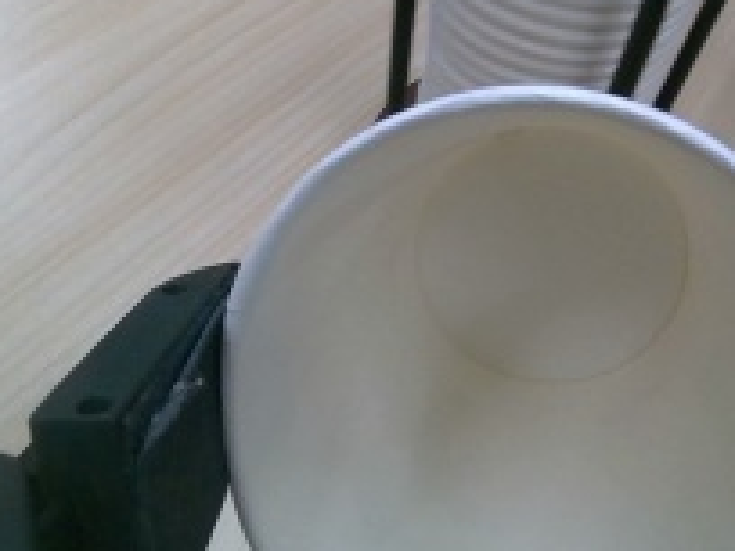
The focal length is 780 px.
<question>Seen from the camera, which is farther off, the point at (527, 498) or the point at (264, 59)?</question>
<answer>The point at (264, 59).</answer>
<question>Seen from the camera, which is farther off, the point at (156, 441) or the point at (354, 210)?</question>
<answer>The point at (354, 210).</answer>
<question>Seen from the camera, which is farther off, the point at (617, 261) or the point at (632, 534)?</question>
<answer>The point at (617, 261).</answer>
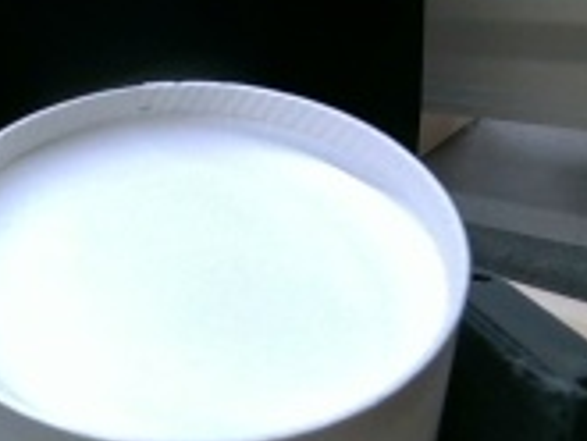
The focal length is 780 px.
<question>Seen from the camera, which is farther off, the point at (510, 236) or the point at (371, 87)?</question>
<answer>The point at (510, 236).</answer>
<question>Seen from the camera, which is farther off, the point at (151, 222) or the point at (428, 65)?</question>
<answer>The point at (428, 65).</answer>
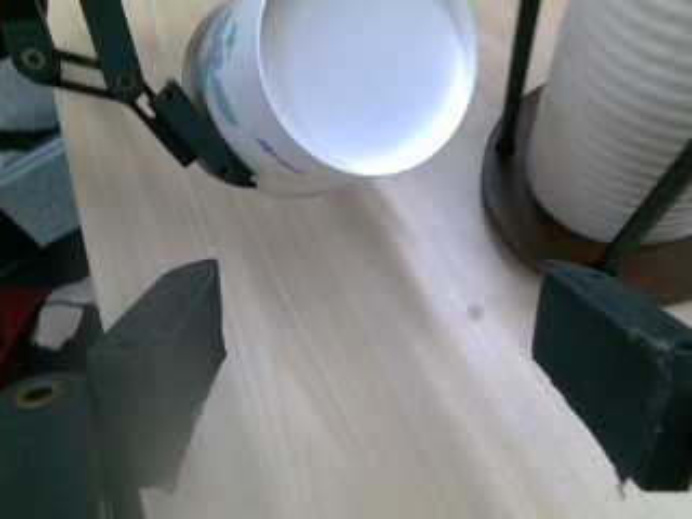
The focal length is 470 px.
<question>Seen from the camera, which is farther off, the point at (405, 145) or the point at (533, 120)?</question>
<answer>The point at (533, 120).</answer>
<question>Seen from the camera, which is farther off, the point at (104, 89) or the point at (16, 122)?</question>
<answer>The point at (16, 122).</answer>
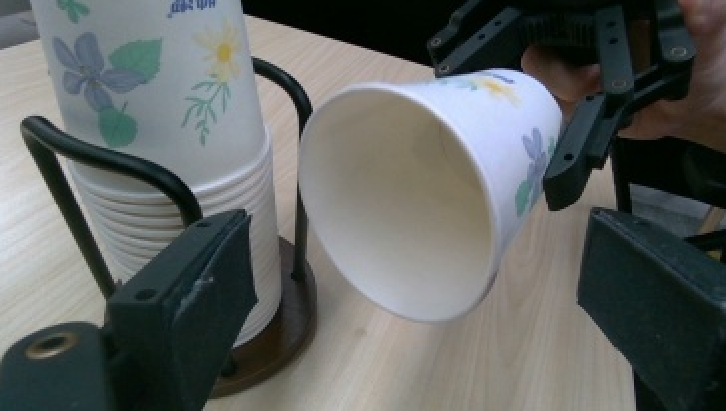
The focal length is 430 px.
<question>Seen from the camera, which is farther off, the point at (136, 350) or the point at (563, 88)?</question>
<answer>The point at (563, 88).</answer>
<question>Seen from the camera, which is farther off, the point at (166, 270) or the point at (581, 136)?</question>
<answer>The point at (581, 136).</answer>
